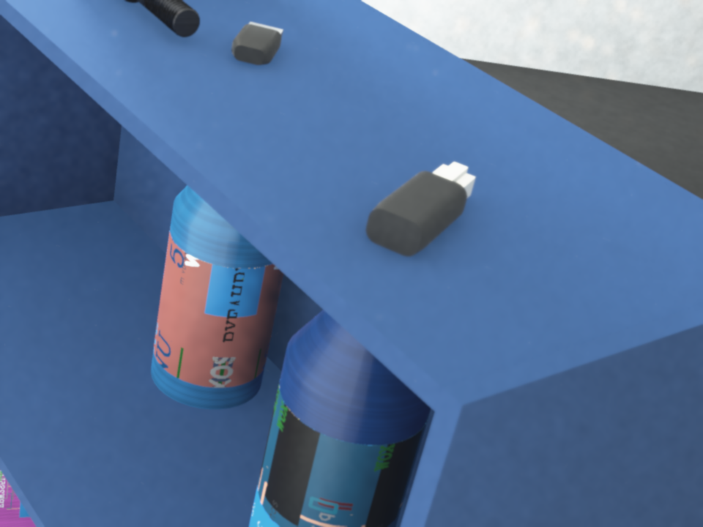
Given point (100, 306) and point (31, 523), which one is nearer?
point (100, 306)

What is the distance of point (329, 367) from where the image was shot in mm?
430

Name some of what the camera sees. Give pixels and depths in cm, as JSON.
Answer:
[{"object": "plug", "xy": [420, 209], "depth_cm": 31.7}]

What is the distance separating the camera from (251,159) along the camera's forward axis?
0.352m

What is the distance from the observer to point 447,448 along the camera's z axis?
265mm

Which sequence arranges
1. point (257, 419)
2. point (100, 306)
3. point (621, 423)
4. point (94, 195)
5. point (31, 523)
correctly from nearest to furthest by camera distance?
point (621, 423) < point (257, 419) < point (100, 306) < point (31, 523) < point (94, 195)

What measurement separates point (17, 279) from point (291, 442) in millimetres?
283

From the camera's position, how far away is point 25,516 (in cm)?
69.5

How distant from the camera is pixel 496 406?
0.268 metres

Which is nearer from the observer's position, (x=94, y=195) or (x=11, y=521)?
(x=11, y=521)

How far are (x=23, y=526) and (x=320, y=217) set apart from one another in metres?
0.460

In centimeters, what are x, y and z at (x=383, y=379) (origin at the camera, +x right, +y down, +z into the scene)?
(1.2, 4.5, 42.9)

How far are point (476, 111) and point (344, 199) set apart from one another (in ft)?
0.365

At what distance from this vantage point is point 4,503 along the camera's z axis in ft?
2.247

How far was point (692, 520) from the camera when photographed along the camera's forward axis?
399 millimetres

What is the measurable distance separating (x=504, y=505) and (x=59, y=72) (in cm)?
49.0

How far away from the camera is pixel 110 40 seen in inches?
16.41

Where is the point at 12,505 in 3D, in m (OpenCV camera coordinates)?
(-0.213, 0.152, 0.687)
